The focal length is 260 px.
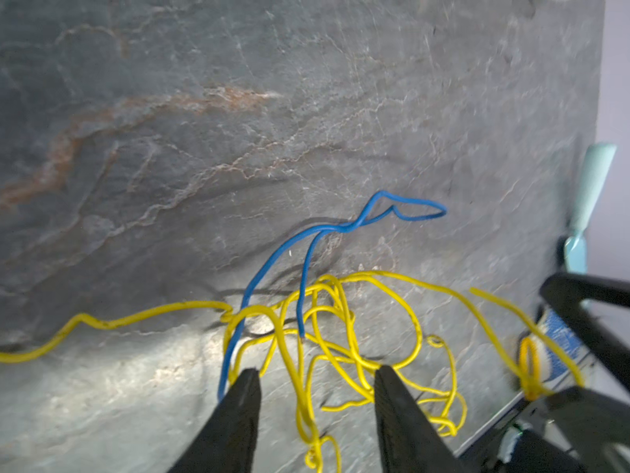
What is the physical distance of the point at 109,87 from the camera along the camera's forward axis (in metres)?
0.107

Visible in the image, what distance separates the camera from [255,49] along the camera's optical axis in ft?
0.441

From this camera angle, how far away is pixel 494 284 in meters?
0.277

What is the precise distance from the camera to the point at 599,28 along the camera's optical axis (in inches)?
14.17

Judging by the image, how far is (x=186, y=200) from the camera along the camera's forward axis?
12.5cm

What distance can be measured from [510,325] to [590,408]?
0.269 meters

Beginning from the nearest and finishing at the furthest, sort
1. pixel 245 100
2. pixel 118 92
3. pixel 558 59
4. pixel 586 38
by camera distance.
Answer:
1. pixel 118 92
2. pixel 245 100
3. pixel 558 59
4. pixel 586 38

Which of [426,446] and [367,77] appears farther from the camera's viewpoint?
[367,77]

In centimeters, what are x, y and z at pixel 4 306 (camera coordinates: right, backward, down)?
(-11.5, -9.8, 2.4)

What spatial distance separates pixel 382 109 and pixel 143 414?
0.210 meters

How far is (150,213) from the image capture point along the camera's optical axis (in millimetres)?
118

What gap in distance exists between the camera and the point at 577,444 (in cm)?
8.6

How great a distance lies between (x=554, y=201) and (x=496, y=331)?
0.179 m

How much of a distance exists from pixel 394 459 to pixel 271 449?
0.367 ft

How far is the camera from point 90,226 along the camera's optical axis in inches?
4.26

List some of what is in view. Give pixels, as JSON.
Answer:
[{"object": "blue cable", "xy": [338, 227]}]

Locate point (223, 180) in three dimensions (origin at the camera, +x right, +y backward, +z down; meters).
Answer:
(-0.046, -0.133, -0.026)

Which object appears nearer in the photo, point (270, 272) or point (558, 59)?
point (270, 272)
